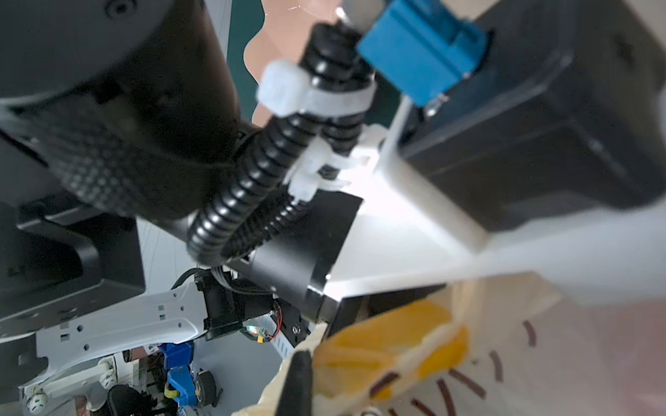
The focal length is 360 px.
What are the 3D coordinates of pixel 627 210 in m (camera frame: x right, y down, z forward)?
(0.047, 0.000, 0.062)

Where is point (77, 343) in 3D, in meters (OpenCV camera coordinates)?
(-0.257, 0.126, 0.346)

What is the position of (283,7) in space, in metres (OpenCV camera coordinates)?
(-0.067, -0.254, 0.457)

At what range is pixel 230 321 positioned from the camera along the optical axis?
0.51m

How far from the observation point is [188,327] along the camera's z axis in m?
0.45

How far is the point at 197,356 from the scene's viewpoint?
0.94 meters

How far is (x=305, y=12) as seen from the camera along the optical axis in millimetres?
458

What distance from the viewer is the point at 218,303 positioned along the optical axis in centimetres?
50.0

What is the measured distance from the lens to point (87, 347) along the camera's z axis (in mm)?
357

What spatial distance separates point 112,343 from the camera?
37.4cm

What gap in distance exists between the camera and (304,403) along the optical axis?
7.7 centimetres

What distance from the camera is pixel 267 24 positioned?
46.7cm
